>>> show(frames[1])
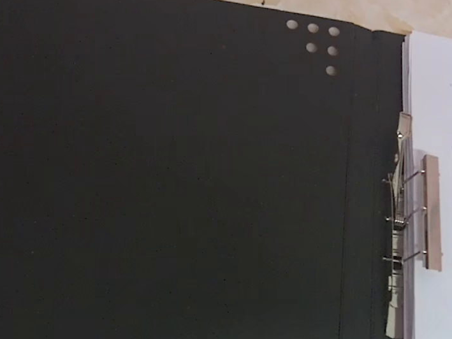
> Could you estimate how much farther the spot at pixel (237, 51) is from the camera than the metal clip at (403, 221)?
53 mm
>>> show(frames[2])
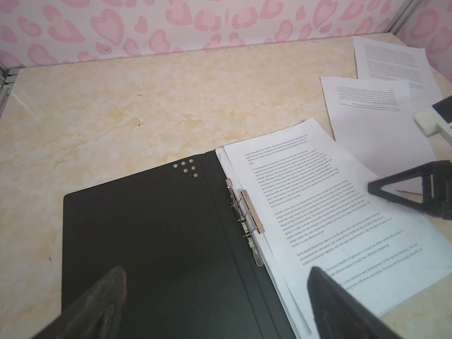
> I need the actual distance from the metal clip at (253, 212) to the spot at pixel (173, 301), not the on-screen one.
158 mm
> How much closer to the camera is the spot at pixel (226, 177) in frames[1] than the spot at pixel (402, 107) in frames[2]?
213 mm
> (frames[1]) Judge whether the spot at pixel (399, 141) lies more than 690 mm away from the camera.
no
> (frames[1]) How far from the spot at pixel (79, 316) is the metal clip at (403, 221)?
195 mm
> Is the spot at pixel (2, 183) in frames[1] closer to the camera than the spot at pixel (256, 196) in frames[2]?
yes
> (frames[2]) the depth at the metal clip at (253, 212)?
297 mm
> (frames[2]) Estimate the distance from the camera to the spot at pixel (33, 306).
232 mm
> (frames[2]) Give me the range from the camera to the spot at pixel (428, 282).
297 mm
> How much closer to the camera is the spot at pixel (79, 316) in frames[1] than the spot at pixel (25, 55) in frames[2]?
206 mm
